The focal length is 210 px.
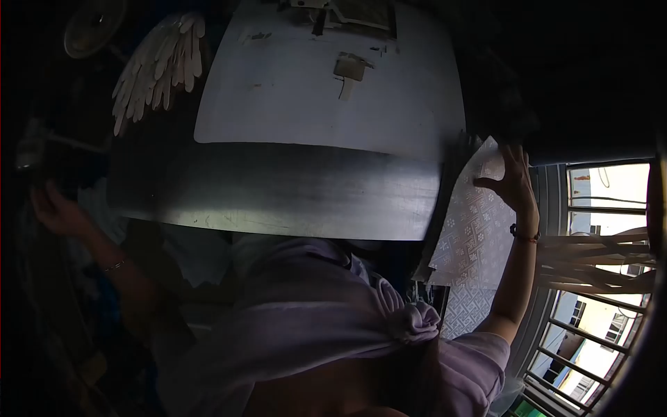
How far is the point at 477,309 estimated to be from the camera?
0.44m

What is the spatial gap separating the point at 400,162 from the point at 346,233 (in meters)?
0.15

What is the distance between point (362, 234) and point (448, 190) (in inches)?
7.15

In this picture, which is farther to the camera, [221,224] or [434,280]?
[434,280]

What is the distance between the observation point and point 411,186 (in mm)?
355

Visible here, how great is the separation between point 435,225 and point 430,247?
43 mm

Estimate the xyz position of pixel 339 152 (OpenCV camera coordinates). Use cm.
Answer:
(0.0, -8.7, 32.9)

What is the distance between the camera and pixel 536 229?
0.792 feet

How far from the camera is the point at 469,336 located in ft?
0.76

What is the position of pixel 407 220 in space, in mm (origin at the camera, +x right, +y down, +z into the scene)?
(119, 22, 358)

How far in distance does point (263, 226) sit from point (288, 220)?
1.66 inches

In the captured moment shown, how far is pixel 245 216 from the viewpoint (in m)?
0.32

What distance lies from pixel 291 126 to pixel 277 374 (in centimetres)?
32.4

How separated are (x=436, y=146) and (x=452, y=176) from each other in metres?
0.07

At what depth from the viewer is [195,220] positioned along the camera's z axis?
30.1 centimetres

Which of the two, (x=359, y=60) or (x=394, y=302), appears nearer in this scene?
(x=394, y=302)

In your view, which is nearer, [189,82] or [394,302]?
[394,302]

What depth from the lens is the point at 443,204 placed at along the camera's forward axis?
35.6 centimetres

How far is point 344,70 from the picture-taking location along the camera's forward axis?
0.32 meters

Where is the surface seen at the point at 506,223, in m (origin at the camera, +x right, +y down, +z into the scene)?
(0.383, 0.035, 0.377)

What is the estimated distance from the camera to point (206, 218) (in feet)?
1.00
